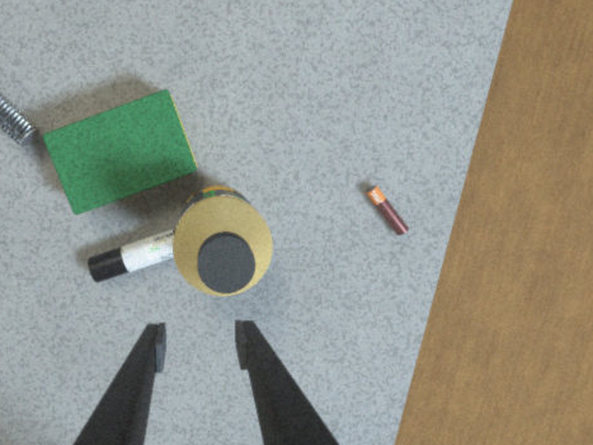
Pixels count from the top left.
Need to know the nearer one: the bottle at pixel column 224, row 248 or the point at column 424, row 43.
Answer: The bottle at pixel column 224, row 248
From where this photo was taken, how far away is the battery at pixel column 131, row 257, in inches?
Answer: Around 11.7 inches
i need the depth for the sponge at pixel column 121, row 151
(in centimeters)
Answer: Around 26.8 centimeters
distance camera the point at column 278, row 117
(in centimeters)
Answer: Around 32.6 centimeters
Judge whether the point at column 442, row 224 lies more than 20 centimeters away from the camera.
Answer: Yes
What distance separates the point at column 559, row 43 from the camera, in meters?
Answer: Around 1.050 meters
